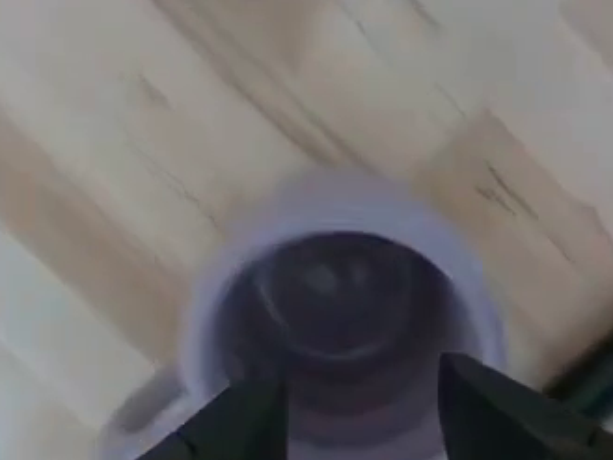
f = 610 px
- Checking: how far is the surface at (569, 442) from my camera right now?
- Roughly 6.9 centimetres.
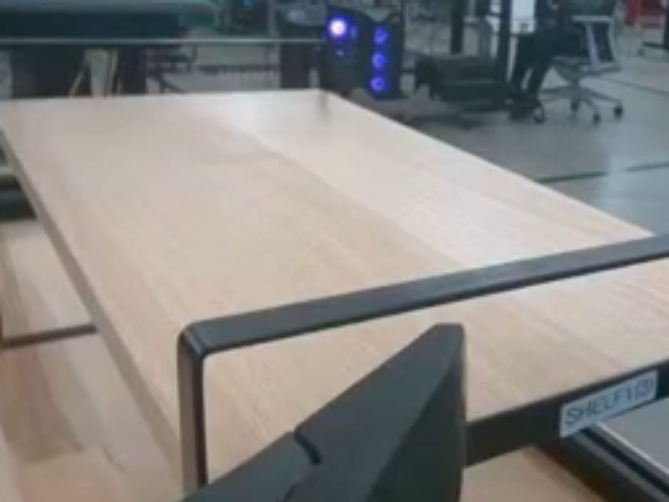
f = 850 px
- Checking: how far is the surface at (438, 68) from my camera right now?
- Roughly 436.4 centimetres.
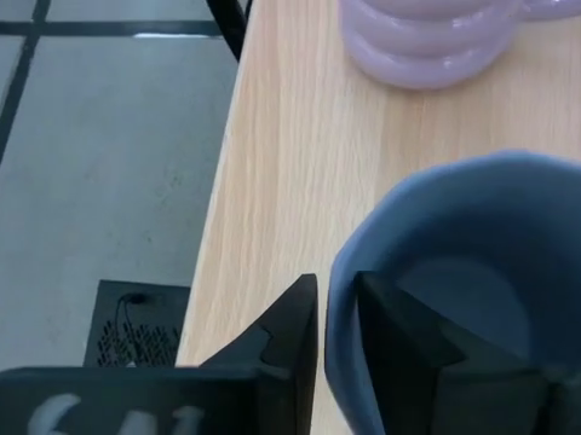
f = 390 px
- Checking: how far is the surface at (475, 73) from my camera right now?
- Roughly 19.2 centimetres.
